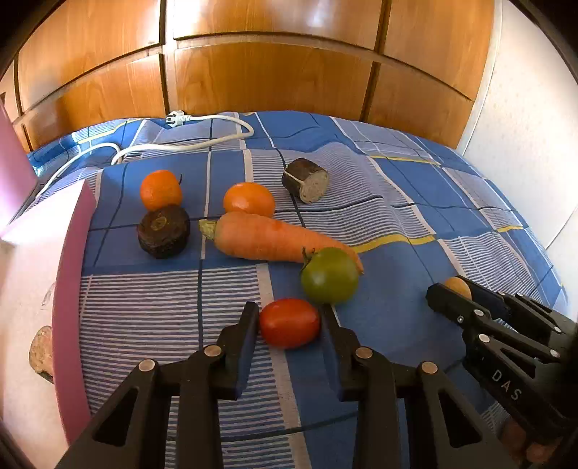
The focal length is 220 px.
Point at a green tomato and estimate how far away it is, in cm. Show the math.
Location: (330, 277)
Edges: (308, 261), (353, 294)
Size in pixels = √((353 - 308)² + (294 - 261)²) = 56 px
Actual size ≈ 3.1 cm
Depth = focal length × actual size / size in pixels = 220 × 3.1 / 56 = 12.2 cm
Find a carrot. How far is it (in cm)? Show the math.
Location: (239, 235)
Edges: (278, 260), (285, 222)
Size in pixels = √((285 - 278)² + (260 - 222)²) = 39 px
Actual size ≈ 2.4 cm
Depth = focal length × actual size / size in pixels = 220 × 2.4 / 39 = 13.5 cm
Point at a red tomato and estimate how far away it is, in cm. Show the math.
Location: (289, 323)
Edges: (260, 328), (319, 318)
Size in pixels = √((319 - 260)² + (328 - 318)²) = 60 px
Actual size ≈ 2.9 cm
Depth = focal length × actual size / size in pixels = 220 × 2.9 / 60 = 10.6 cm
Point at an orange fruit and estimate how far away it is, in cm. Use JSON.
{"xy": [161, 191], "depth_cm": 14.7}
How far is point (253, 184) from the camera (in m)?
0.156
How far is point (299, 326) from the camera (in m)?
0.102
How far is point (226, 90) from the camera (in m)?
0.299
